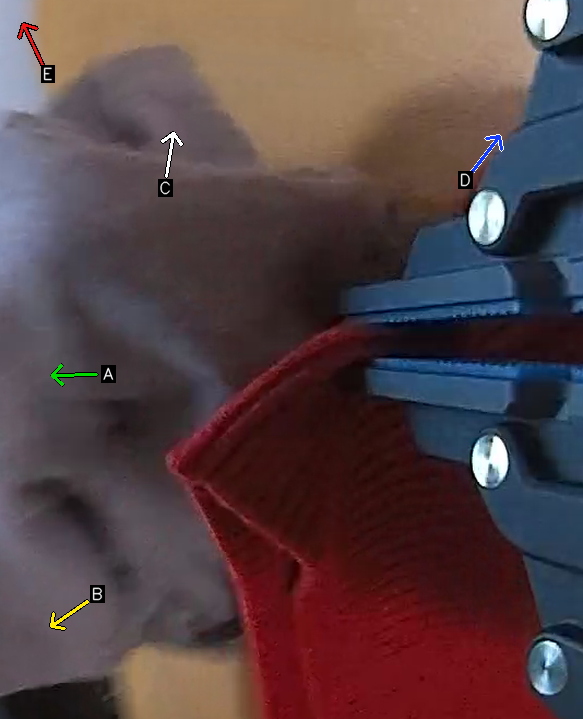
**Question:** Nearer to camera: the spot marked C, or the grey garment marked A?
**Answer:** The grey garment marked A is closer to the camera.

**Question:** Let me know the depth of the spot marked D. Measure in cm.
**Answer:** 16.0 centimeters from the camera.

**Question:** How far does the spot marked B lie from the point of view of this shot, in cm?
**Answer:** About 23.6 centimeters from the camera.

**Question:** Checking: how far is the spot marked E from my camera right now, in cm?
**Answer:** Close to 26.9 centimeters.

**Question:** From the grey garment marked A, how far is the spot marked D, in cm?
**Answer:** That's roughly 12.4 centimeters.

